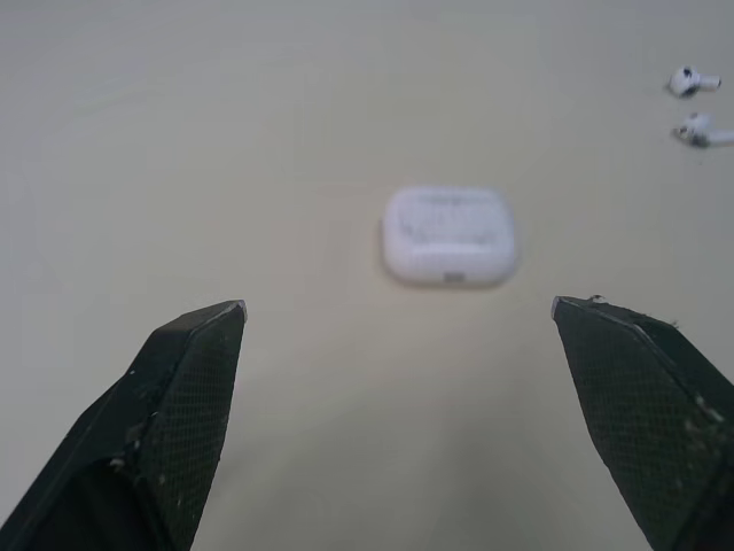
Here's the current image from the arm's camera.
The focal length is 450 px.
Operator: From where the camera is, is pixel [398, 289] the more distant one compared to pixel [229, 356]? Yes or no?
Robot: Yes.
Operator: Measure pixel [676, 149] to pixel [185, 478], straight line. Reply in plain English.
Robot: Estimated: 0.264 meters.
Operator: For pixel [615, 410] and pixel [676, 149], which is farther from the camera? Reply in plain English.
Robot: Pixel [676, 149] is further away.
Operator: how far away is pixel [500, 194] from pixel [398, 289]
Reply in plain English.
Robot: ~0.072 meters
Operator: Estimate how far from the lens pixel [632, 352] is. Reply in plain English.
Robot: Pixel [632, 352] sits about 0.073 meters away.
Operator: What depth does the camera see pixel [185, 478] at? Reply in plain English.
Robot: Roughly 0.067 meters.
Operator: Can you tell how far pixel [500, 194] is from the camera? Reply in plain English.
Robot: Depth: 0.204 meters.
